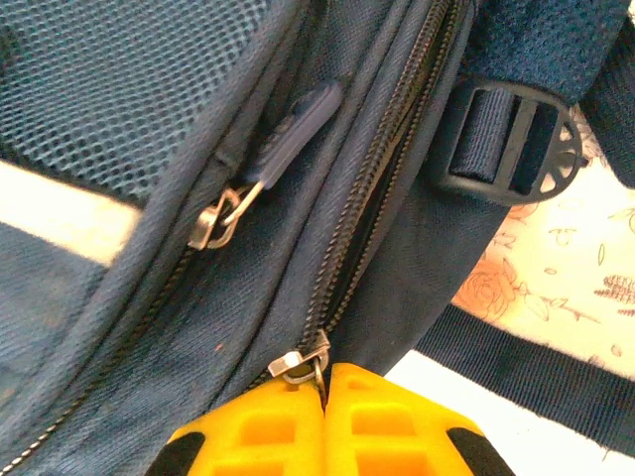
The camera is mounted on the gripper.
What is the depth value of point <90, 196> (centimetres)?
7.0cm
How far does the camera sit from point <309, 66> (centimetres)?
7.9cm
Where along the depth axis is point <45, 407>, counting from the camera (centimetres)?
7.3cm
If I drew a straight line from point <122, 239> to point <32, 75>, how long would it be (centimetres)?
4.1cm
In this image, is point <122, 239> over 4cm away from the camera?
Yes
How far back from the lens is point <32, 75> (centimetres)?
7.7cm
How far off is point <245, 273> from whoever took this picture (centimetres)?
8.1cm
